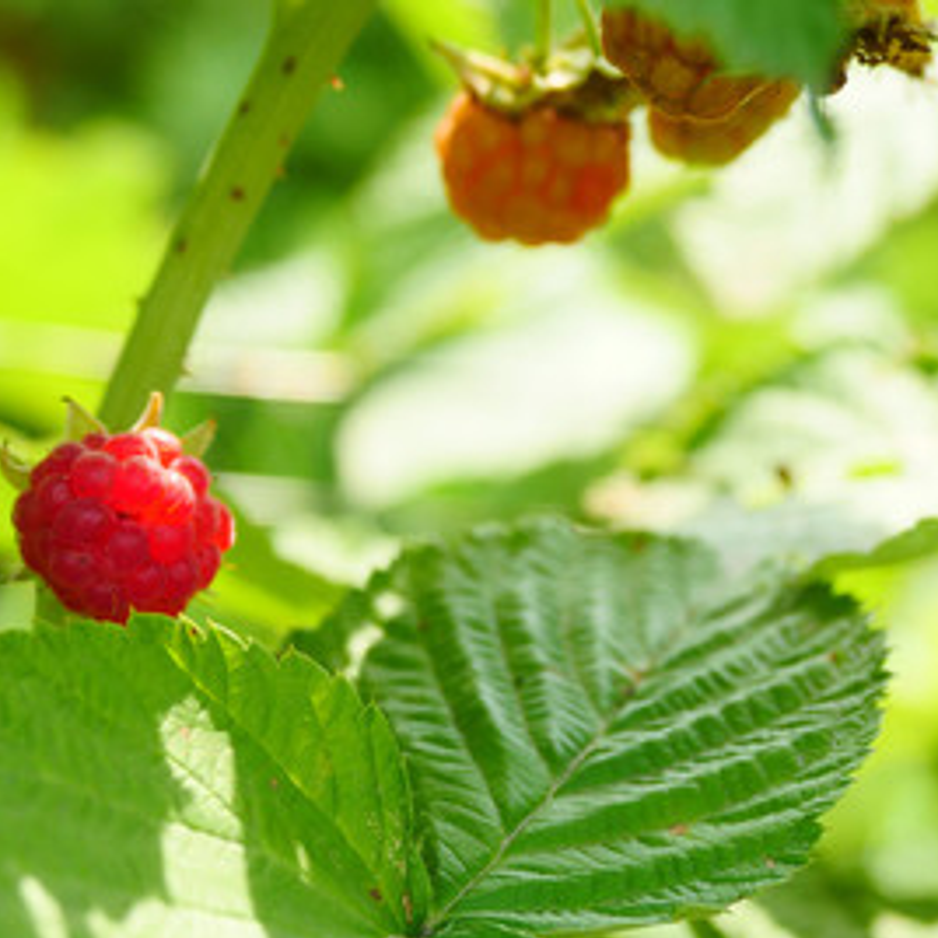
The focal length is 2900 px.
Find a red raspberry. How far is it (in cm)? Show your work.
Location: (124, 526)
Edge pixels: (15, 509), (232, 540)
Size in pixels = sqrt((232 - 15)**2 + (540 - 509)**2) = 219 px
True size ~ 1.6 cm
Depth = focal length * true size / size in pixels = 2900 * 1.6 / 219 = 21.2 cm
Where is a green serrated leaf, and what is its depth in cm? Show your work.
Location: (610, 719)
Edge pixels: (302, 642), (862, 754)
Size in pixels = sqrt((862 - 302)**2 + (754 - 642)**2) = 571 px
True size ~ 4.6 cm
Depth = focal length * true size / size in pixels = 2900 * 4.6 / 571 = 23.4 cm
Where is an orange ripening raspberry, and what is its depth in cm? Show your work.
Location: (530, 169)
Edge pixels: (435, 148), (624, 187)
Size in pixels = sqrt((624 - 435)**2 + (187 - 148)**2) = 193 px
True size ~ 1.6 cm
Depth = focal length * true size / size in pixels = 2900 * 1.6 / 193 = 24.0 cm
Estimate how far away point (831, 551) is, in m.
0.252
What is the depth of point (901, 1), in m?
0.213
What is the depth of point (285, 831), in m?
0.207
